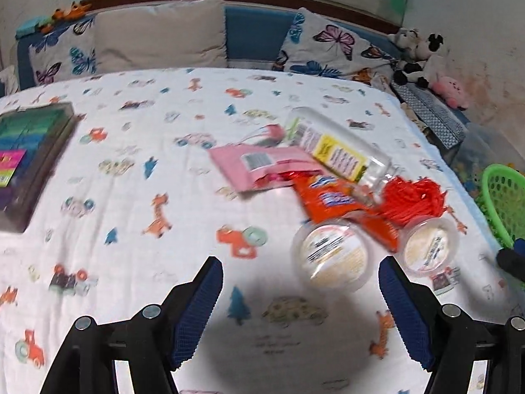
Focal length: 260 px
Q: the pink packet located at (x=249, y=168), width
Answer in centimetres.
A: 4.4 centimetres
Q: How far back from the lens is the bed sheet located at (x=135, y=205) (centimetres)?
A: 22.0 centimetres
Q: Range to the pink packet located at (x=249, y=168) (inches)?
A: 9.8 inches
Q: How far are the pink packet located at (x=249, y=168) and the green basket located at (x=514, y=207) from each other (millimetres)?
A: 581 millimetres
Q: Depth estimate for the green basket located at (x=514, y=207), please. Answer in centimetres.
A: 44.0 centimetres
